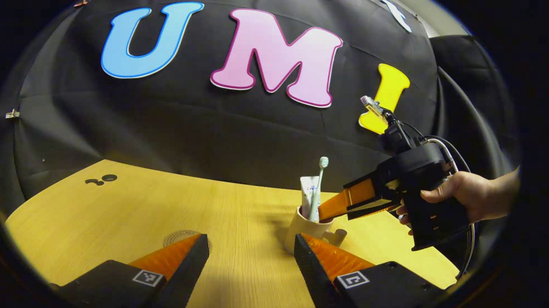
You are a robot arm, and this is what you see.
[INFO] depth at pixel <374, 141>: 25 inches
[INFO] farther from camera (pixel <235, 180> vs pixel <213, 242>): Pixel <235, 180>
[INFO] closer to viewer pixel <313, 241> vs pixel <285, 129>: Pixel <313, 241>
[INFO] 3D dist pixel <233, 112> to pixel <285, 129>: 6 inches
[INFO] deeper of pixel <224, 270> and pixel <233, 112>: Pixel <233, 112>
[INFO] pixel <313, 241> distance from pixel <374, 141>: 25 inches
[INFO] line length pixel <213, 242> to pixel <235, 180>: 12 inches
